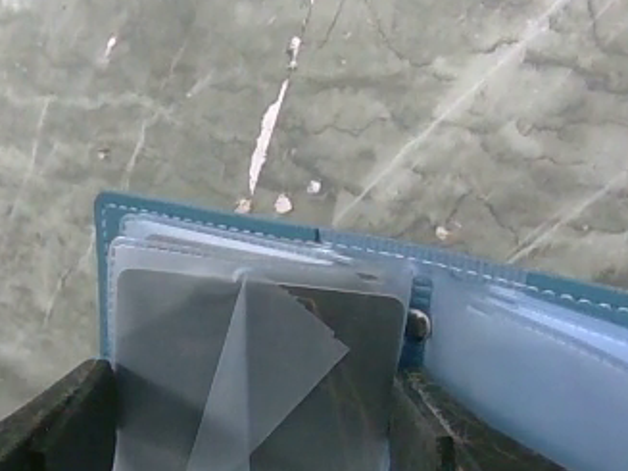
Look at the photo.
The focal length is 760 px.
Find the distance between pixel (x=385, y=64) and the camera. In centimetres, please. Leave out the unit. 14.5
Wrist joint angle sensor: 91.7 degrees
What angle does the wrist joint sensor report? 91.7 degrees
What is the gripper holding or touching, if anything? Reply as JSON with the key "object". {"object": "blue wallet or card holder with clear plastic sleeves"}
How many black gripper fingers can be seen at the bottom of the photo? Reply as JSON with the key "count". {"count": 2}
Let me know the depth of the dark credit card seen at (x=321, y=408). In centimetres, please. Leave out the unit. 14.4
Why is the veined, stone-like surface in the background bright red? It isn't red; it's grey.
